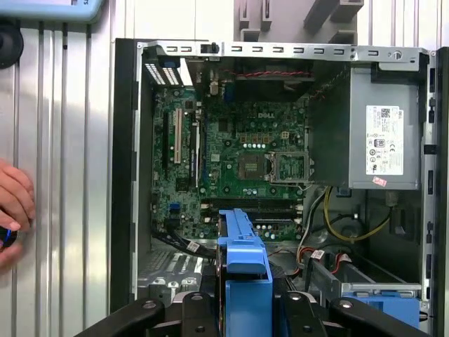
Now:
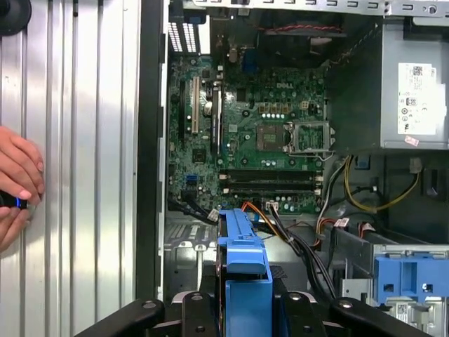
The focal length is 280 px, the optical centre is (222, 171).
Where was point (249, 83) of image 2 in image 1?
[231, 114]
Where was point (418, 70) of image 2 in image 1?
[386, 112]
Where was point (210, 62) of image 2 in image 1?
[193, 93]
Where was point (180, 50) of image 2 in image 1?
[163, 83]
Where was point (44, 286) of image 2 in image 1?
[34, 309]
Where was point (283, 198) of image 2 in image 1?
[263, 226]
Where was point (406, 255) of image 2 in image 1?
[374, 293]
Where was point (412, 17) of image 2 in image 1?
[377, 63]
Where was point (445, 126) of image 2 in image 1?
[413, 166]
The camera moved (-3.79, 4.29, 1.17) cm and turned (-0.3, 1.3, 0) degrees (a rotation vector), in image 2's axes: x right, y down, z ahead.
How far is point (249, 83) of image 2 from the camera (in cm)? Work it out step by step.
In image 1: (231, 114)
Lens distortion: small
Without the rotation = (231, 114) rotated by (0.3, -1.3, 0) degrees = (225, 112)
Disparity in y = 112 - 83 = 29 px
Pixels from centre = 112 - 171 = -59 px
Depth = (focal length * move down - pixels from centre * move ahead) / disparity = (280 * 4.29 - (-59) * 1.17) / 29 = (1201.2 - (-69.03)) / 29 = 1270.23 / 29 = 43.8 cm
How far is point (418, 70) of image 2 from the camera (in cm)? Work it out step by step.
In image 1: (386, 112)
Lens distortion: small
Without the rotation = (386, 112) rotated by (0.3, -1.3, 0) degrees = (378, 111)
Disparity in y = 111 - 70 = 41 px
Pixels from centre = 111 - 171 = -60 px
Depth = (focal length * move down - pixels from centre * move ahead) / disparity = (280 * 4.29 - (-60) * 1.17) / 41 = (1201.2 - (-70.2)) / 41 = 1271.4 / 41 = 31.0 cm
